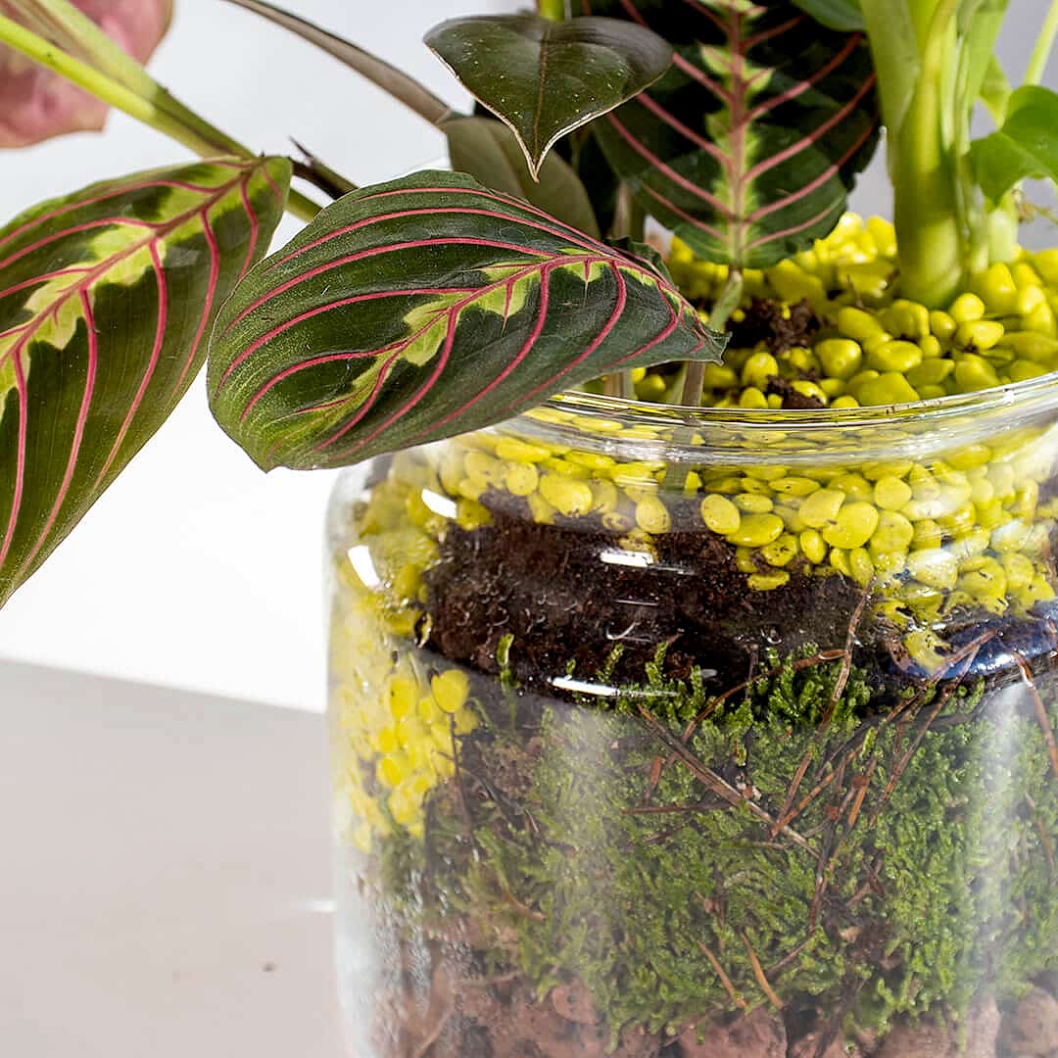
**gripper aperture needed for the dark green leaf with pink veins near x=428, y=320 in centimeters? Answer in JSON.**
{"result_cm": 4.6}

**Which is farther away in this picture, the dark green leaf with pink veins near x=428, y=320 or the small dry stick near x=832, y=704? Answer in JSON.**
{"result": "small dry stick"}

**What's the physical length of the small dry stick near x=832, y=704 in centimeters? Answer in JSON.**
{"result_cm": 5.4}

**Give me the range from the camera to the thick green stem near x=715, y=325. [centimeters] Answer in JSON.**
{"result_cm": 50.4}

